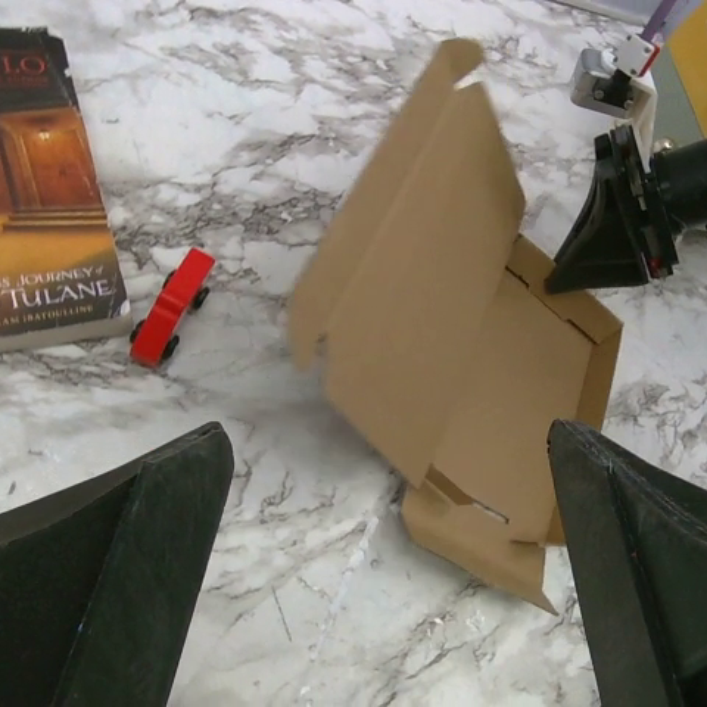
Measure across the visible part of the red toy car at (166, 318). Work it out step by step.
Physical size ≈ 7.4 cm
Edge pixels: (140, 363), (206, 253)
Size in pixels = √((206 − 140)² + (363 − 253)²) = 128 px
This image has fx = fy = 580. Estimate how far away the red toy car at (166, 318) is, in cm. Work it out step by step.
Distance = focal length × physical size ÷ size in pixels = 580 × 7.4 ÷ 128 = 33.5 cm
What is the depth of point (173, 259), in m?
0.371
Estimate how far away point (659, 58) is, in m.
0.612
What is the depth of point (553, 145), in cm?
60.9
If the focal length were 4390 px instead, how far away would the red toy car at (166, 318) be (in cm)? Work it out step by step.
Distance = focal length × physical size ÷ size in pixels = 4390 × 7.4 ÷ 128 = 253.8 cm
